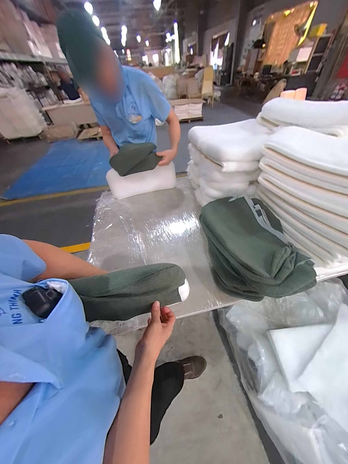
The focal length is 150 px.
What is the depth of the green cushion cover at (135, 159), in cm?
91.2
